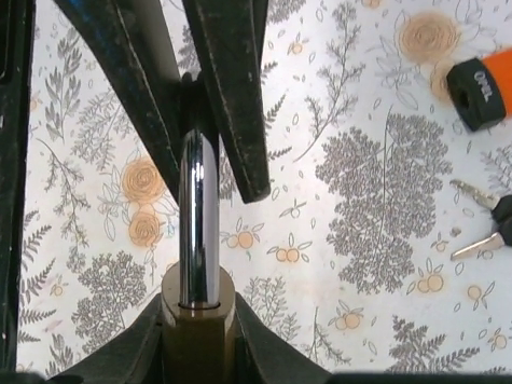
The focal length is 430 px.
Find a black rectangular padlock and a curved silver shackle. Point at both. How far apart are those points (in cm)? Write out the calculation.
Black rectangular padlock: pixel (494, 87), depth ~ 26.8 cm
Curved silver shackle: pixel (198, 187), depth ~ 8.3 cm
Offset across the image ~ 20.8 cm
Depth offset = 26.8 - 8.3 = 18.5 cm
Distance = sqrt(offset across the image**2 + depth offset**2) = sqrt(20.8**2 + 18.5**2) = 27.8 cm
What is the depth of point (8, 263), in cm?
37.4
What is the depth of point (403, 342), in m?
0.282
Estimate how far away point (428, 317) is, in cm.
28.0
